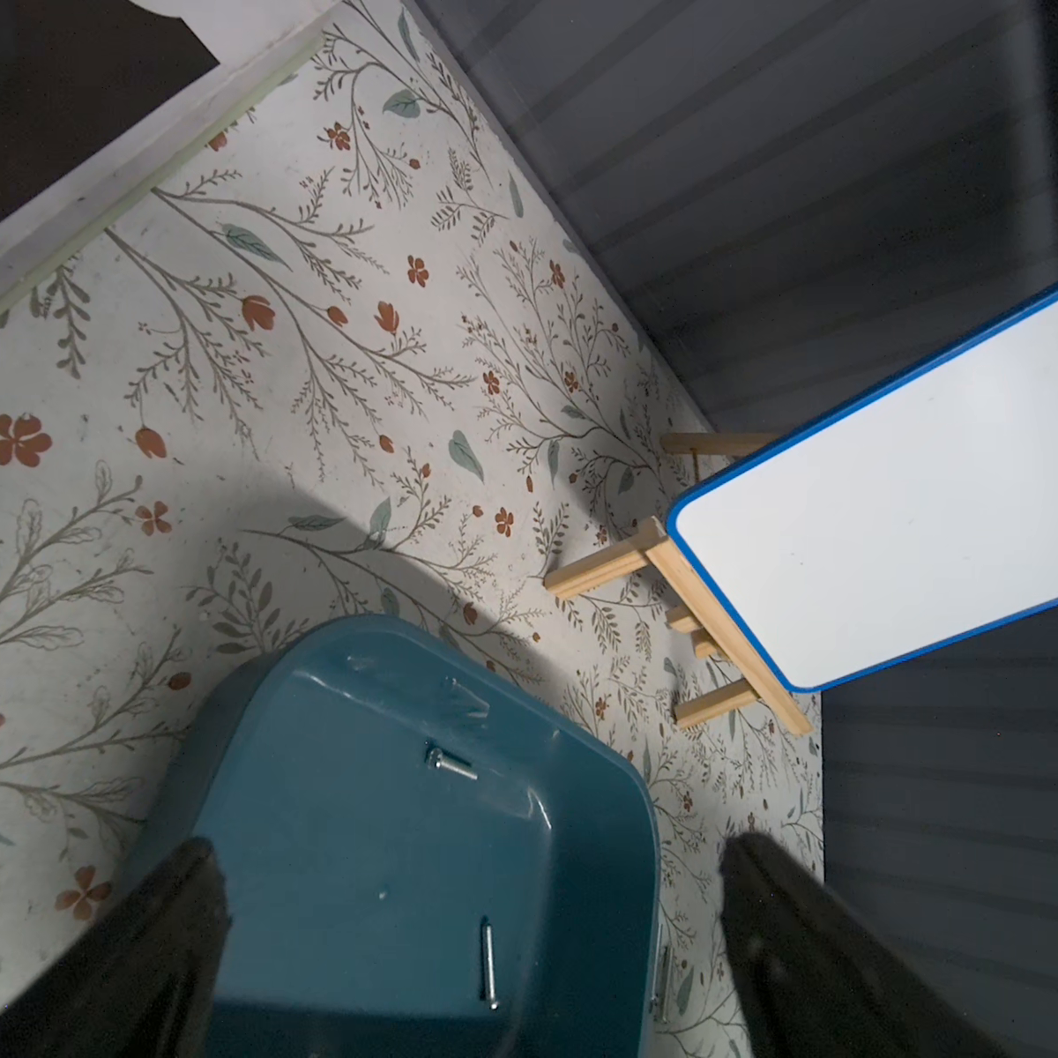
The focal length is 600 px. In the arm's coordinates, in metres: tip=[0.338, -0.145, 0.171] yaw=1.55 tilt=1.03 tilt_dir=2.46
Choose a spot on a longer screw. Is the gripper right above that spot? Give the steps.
Longer screw: at (488, 962)
Where the gripper would land: (139, 783)
Gap right in the picture: about 0.169 m
Gap up in the picture: about -0.089 m
Picture right, in the arm's axes = (cos(yaw), sin(yaw)) = (cos(1.55), sin(1.55)) = (0.021, 1.000)
Picture up, in the arm's axes = (-sin(yaw), cos(yaw)) = (-1.000, 0.021)
Move = gap right * picture right + gap up * picture up = 0.169 * (0.021, 1.000) + (-0.089) * (-1.000, 0.021) = (0.093, 0.167) m
Goal = tip + move = (0.338, -0.145) + (0.093, 0.167) = (0.431, 0.022) m
Length of the move = sqrt(0.093^2 + 0.167^2) = 0.191 m
Lined up (within 0.02 m)? 0.191 >= 0.02, so no
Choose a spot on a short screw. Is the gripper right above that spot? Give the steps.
Short screw: at (450, 765)
Where the gripper would land: (139, 783)
Gap right in the picture: about 0.139 m
Gap up in the picture: about -0.003 m
Picture right, in the arm's axes = (cos(yaw), sin(yaw)) = (cos(1.55), sin(1.55)) = (0.021, 1.000)
Picture up, in the arm's axes = (-sin(yaw), cos(yaw)) = (-1.000, 0.021)
Move = gap right * picture right + gap up * picture up = 0.139 * (0.021, 1.000) + (-0.003) * (-1.000, 0.021) = (0.006, 0.139) m
Goal = tip + move = (0.338, -0.145) + (0.006, 0.139) = (0.344, -0.006) m
Length of the move = sqrt(0.006^2 + 0.139^2) = 0.139 m
Lined up (within 0.02 m)? 0.139 >= 0.02, so no
